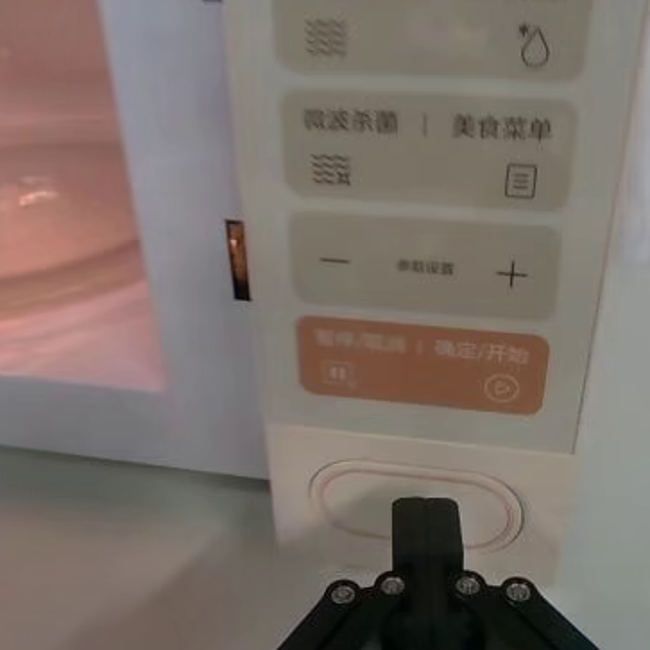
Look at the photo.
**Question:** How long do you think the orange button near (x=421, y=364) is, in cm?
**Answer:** around 6 centimeters

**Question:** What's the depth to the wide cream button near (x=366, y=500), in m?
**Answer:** around 0.19 meters

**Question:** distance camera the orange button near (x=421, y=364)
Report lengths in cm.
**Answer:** around 16 centimeters

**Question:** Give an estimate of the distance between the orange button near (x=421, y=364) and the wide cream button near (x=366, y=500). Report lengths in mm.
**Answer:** around 49 millimeters

